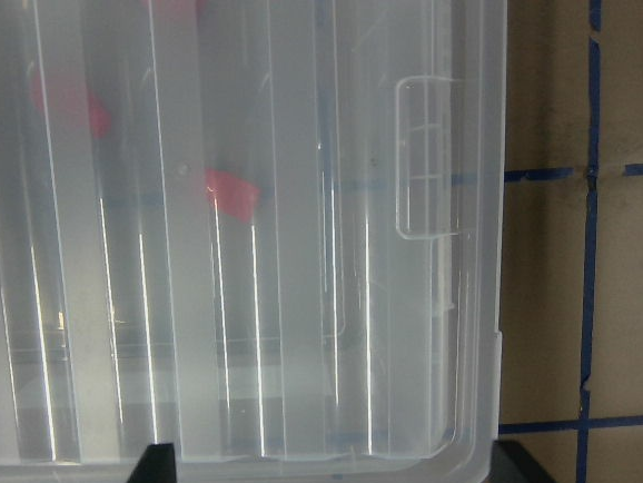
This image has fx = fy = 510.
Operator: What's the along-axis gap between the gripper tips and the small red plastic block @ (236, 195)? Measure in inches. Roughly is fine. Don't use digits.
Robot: nine inches
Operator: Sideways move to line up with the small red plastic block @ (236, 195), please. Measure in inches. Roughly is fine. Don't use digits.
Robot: two inches left
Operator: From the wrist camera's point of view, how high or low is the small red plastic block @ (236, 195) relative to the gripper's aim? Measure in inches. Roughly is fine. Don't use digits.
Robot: four inches up
